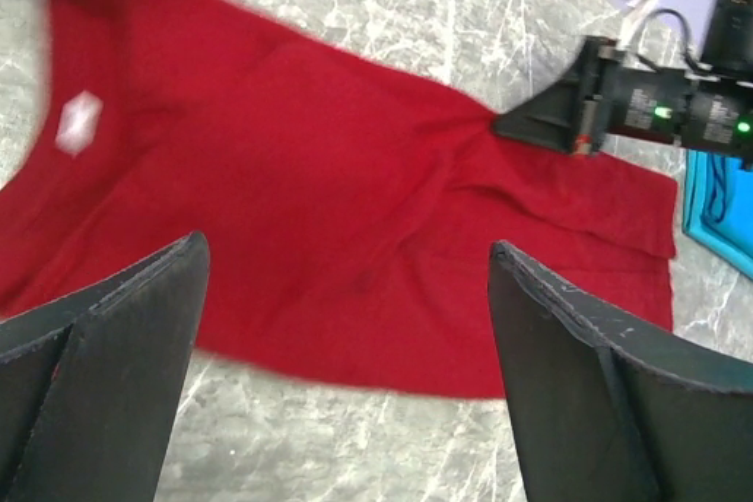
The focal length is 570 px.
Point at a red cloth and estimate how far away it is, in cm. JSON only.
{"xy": [349, 187], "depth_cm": 43.5}
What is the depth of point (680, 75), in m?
0.442
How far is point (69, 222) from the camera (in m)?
0.333
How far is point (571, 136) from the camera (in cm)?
47.6
